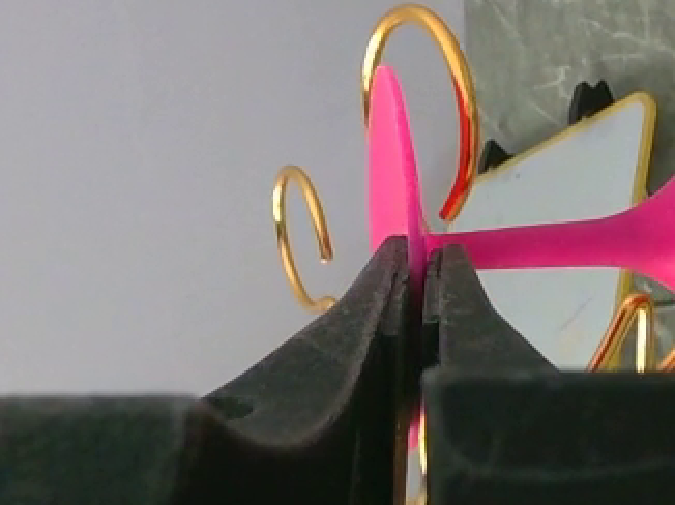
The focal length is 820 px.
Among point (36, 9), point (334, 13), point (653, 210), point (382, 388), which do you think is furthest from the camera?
point (334, 13)

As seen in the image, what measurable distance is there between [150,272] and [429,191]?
262mm

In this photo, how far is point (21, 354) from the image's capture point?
67.6cm

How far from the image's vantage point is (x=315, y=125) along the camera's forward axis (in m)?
0.691

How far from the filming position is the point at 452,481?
0.108 feet

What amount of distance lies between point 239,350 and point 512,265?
0.600 metres

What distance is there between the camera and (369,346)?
94 mm

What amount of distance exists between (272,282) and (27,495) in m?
0.711

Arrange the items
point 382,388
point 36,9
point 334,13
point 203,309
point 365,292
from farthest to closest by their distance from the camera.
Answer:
1. point 203,309
2. point 334,13
3. point 36,9
4. point 365,292
5. point 382,388

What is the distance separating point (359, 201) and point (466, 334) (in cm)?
65.2

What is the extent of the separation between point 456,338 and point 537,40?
22.28 inches

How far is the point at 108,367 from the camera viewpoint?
2.339ft

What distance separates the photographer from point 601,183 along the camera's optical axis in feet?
1.651

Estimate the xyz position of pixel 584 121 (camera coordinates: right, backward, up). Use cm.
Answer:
(17.3, -55.0, 9.2)

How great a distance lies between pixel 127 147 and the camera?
2.082 ft

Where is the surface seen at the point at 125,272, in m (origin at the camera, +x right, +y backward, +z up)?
(-0.165, -0.680, -0.014)

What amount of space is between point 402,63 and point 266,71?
0.125m

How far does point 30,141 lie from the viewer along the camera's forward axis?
603 mm

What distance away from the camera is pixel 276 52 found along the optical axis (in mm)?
648

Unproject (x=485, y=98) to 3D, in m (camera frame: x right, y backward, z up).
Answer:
(0.132, -0.711, 0.138)

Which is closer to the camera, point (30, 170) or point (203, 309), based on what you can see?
point (30, 170)

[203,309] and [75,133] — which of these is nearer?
[75,133]
